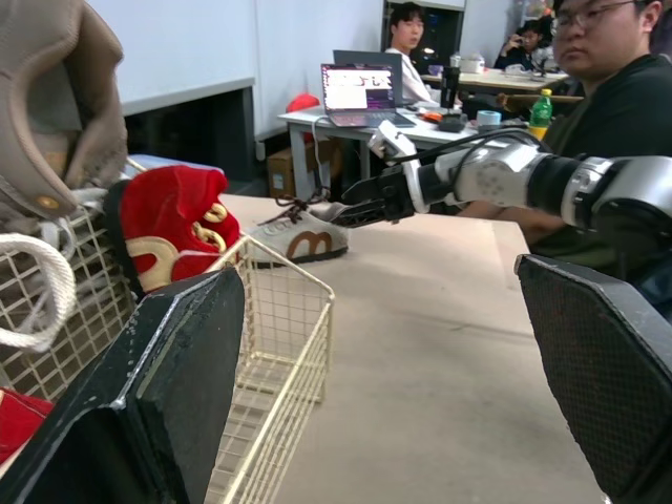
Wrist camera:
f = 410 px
Let me know the depth of point [575, 291]. I need it in inches. Roughly is fine. Leave out the unit.

3

Could you estimate how far the open laptop near [358, 88] is from the camera (inches)? Roughly is fine. Leave out the unit.

65

How distant is the open laptop near [358, 88] from point [393, 476] (inches)? Roughly is fine. Leave out the unit.

62

How far from the camera would you say point [51, 195] is (inches)? Roughly is fine. Leave out the unit.

8

